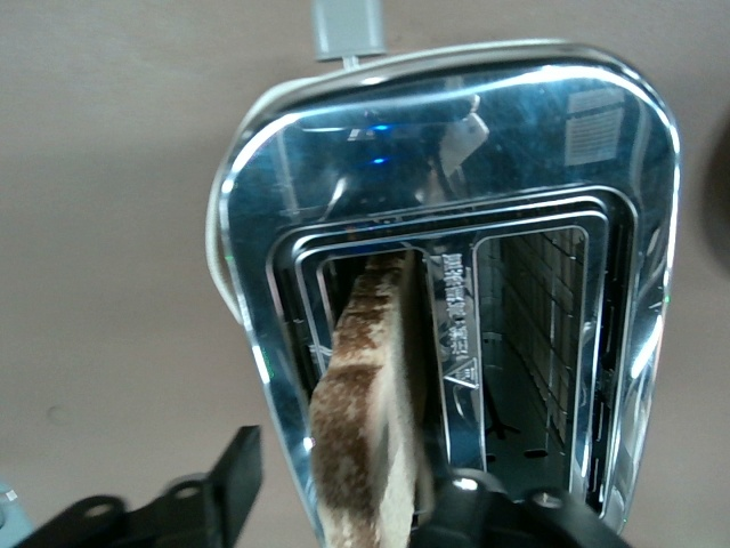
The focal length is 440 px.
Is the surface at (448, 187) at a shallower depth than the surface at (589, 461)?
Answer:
yes
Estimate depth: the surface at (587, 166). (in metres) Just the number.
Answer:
0.132
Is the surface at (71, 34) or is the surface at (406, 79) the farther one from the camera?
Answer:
surface at (71, 34)
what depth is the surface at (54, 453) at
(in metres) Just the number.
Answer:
0.436
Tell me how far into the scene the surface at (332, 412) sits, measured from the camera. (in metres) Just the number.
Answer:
0.133
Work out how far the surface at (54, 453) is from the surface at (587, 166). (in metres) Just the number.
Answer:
0.528
